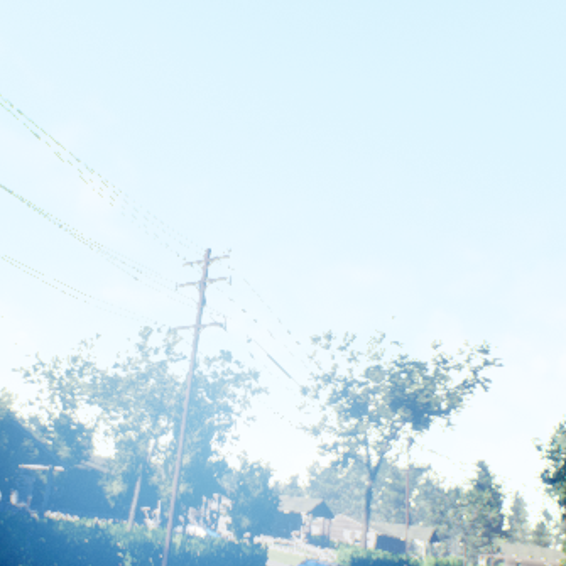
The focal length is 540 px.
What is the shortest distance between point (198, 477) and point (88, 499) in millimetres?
16744

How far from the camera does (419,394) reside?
154 ft

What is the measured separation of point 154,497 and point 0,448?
36.5 meters

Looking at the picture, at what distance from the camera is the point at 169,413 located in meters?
26.7

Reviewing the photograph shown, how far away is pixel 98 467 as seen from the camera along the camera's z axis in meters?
44.3

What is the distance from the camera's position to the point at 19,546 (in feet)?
42.1

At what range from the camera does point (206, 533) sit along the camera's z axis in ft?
115

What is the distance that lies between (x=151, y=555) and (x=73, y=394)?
53709 millimetres

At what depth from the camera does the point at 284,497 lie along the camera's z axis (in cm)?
7298

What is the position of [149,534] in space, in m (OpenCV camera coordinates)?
(-4.81, 9.16, 17.70)

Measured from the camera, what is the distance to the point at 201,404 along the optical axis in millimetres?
25721

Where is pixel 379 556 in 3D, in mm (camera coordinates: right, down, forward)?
(7647, 22701, 42387)

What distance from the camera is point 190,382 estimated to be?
1759cm

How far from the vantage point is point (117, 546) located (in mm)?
16024

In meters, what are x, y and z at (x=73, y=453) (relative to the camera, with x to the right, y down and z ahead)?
(-15.23, 12.60, 35.86)
